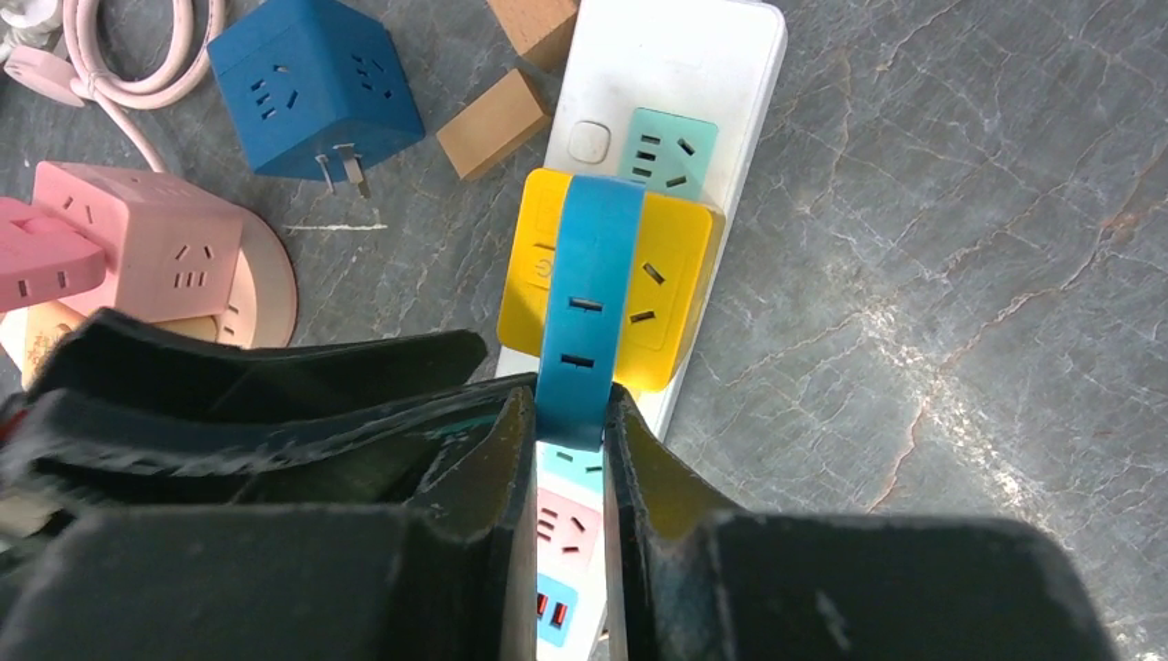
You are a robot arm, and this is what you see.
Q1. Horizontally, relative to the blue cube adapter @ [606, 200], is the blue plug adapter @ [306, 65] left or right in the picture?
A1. left

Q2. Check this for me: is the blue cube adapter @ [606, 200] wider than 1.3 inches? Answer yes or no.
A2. no

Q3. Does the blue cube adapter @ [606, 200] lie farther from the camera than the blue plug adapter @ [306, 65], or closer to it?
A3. closer

